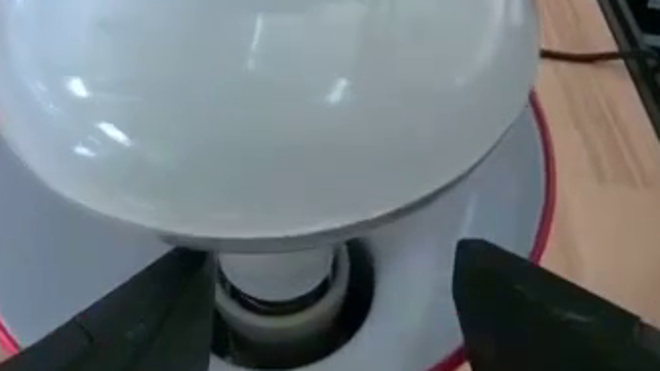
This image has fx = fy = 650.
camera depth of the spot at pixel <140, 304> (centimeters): 7.8
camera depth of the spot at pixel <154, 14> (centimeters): 9.6
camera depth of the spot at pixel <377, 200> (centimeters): 9.1
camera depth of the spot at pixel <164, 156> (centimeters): 8.9
